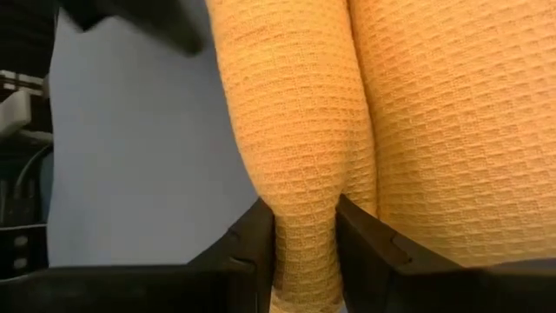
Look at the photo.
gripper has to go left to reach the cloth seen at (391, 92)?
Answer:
nope
